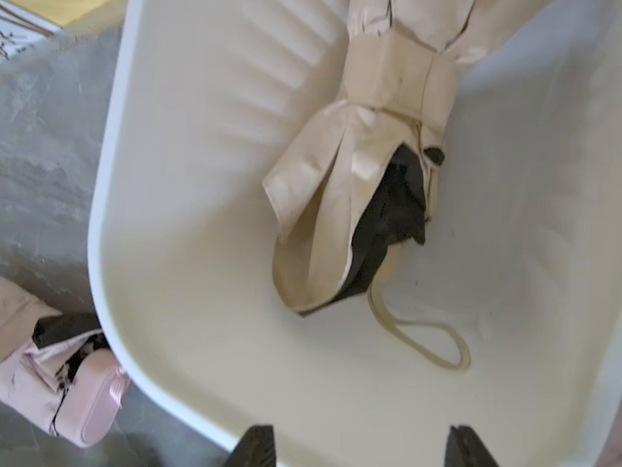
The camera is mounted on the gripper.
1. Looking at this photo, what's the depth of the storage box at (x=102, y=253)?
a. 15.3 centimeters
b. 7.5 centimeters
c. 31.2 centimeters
a
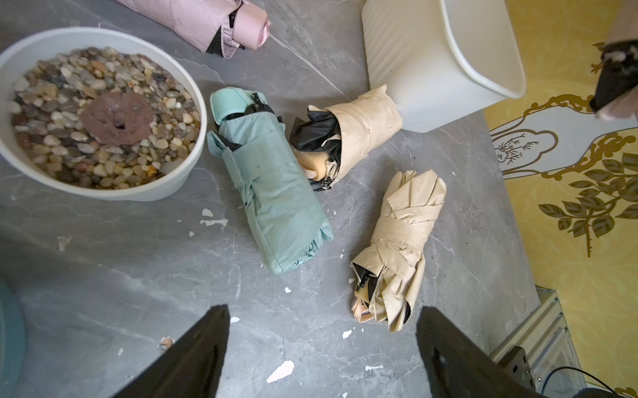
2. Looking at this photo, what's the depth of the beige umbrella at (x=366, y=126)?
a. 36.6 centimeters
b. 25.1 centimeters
b
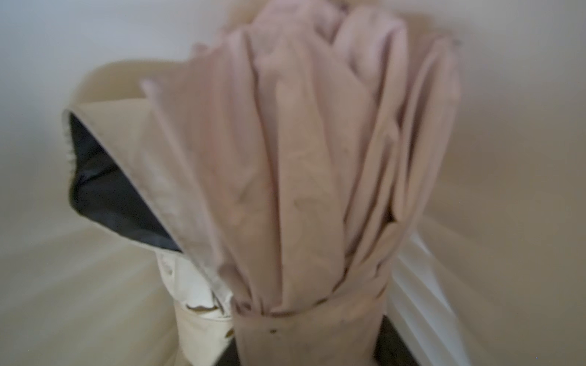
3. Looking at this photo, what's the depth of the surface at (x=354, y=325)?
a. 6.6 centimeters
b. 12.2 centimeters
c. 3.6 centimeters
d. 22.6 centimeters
a
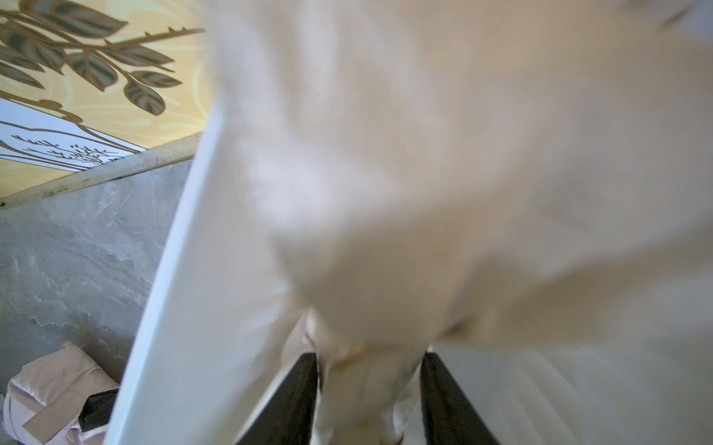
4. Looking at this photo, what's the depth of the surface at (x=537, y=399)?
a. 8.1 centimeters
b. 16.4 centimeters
b
